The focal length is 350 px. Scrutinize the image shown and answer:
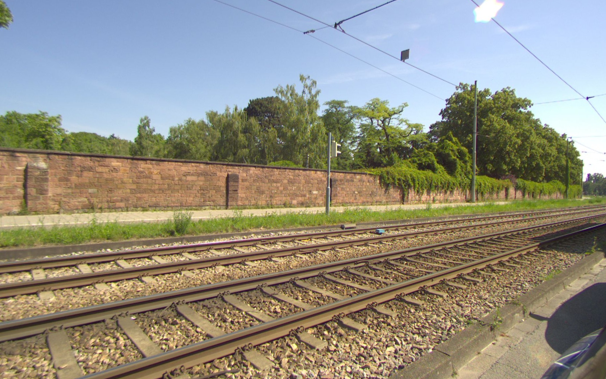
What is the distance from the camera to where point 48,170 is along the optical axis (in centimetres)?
1113

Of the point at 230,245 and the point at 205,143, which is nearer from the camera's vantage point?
the point at 230,245

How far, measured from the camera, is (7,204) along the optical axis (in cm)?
1046

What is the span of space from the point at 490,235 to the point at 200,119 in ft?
205

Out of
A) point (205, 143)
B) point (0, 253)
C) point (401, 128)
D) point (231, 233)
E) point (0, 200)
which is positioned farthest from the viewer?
point (205, 143)

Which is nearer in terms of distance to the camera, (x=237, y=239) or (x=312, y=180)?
(x=237, y=239)

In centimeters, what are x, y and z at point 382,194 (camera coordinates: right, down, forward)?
(544, 32, 2397)

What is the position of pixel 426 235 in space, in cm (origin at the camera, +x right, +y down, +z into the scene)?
(395, 143, 1126)

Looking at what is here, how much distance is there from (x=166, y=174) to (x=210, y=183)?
201 centimetres

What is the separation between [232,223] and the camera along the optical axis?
31.7 feet

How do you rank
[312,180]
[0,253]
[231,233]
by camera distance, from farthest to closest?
1. [312,180]
2. [231,233]
3. [0,253]

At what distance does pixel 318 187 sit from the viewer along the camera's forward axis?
19.7 meters

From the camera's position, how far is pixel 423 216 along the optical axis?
16.1 m

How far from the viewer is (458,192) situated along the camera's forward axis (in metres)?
33.0

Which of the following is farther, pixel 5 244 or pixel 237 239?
pixel 237 239

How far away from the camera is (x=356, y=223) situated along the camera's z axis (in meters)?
12.6

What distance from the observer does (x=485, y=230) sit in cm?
1305

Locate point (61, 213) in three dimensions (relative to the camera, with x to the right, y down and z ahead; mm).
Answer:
(-8192, 767, 11332)

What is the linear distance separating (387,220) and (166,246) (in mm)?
9020

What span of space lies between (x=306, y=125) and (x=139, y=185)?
29.9 metres

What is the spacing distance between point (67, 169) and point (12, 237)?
5.95 metres

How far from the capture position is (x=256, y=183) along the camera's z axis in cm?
1685

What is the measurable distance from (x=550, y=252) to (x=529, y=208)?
20.8m
